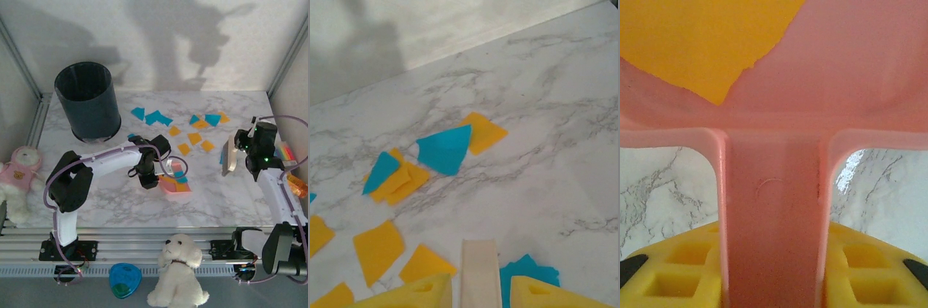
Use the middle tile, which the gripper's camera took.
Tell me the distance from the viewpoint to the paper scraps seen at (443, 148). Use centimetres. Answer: 37.6 centimetres
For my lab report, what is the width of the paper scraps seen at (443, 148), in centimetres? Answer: 6.6 centimetres
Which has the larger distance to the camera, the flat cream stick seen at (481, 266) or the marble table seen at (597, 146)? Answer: the marble table
